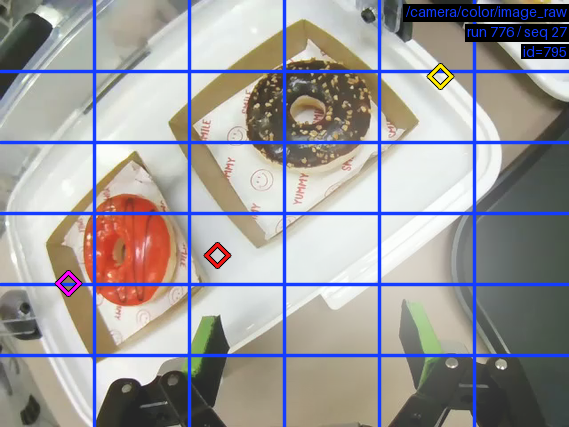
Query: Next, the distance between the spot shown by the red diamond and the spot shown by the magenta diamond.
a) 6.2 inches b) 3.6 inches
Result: a
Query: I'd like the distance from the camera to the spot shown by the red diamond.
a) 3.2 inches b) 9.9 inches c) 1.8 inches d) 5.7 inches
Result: b
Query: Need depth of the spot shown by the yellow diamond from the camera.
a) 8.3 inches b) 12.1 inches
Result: a
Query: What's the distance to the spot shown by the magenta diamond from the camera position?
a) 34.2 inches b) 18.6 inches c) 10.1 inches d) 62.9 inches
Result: c
